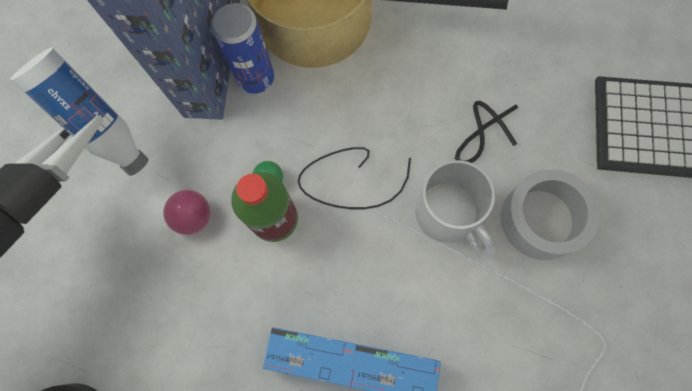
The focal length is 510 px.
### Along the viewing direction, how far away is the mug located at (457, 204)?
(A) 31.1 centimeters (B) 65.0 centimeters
B

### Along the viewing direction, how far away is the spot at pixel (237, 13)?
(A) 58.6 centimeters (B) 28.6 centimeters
A

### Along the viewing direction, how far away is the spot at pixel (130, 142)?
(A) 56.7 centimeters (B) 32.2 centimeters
A

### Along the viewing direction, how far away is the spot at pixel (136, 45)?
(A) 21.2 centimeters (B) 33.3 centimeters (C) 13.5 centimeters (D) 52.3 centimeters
D

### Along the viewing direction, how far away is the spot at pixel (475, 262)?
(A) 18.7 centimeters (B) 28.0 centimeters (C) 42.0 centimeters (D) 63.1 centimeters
D

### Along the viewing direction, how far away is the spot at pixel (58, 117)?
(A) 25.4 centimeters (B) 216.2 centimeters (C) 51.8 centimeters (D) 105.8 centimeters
C

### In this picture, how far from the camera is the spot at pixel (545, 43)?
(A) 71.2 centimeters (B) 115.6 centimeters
A

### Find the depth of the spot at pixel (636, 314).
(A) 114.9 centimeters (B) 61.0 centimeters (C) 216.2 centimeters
B

